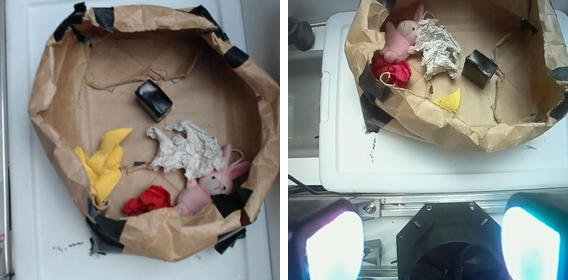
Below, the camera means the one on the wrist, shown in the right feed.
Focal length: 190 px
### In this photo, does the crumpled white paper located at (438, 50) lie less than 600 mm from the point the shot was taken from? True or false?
true

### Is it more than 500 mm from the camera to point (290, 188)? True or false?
false

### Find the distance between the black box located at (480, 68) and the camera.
approximately 257 mm

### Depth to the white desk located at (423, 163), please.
approximately 278 mm

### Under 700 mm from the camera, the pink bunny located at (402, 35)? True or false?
true

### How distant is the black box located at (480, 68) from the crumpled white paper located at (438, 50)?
approximately 63 mm

